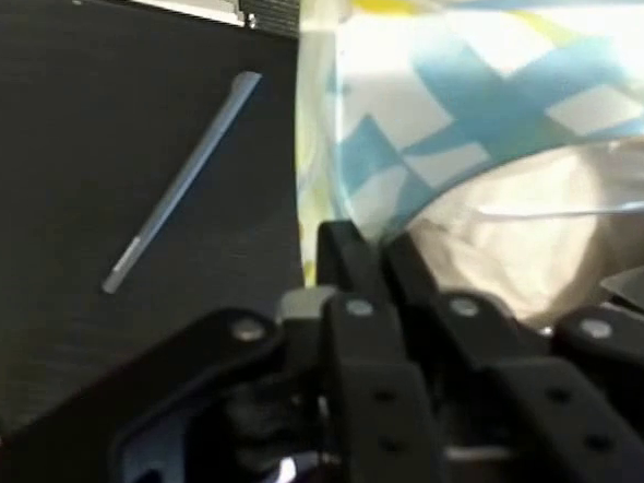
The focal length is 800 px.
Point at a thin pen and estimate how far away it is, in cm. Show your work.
Position in the image: (182, 181)
Edge pixels: (109, 293), (252, 72)
Span in the image = sqrt((252 - 109)^2 + (293 - 72)^2) = 263 px
True span ≈ 15.1 cm
Depth = focal length * true span / span in the image = 800 * 15.1 / 263 = 45.9 cm
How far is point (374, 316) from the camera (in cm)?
12.7
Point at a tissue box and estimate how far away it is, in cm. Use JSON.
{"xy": [504, 61], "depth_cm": 14.8}
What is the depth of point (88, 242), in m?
0.449
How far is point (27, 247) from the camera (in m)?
0.450
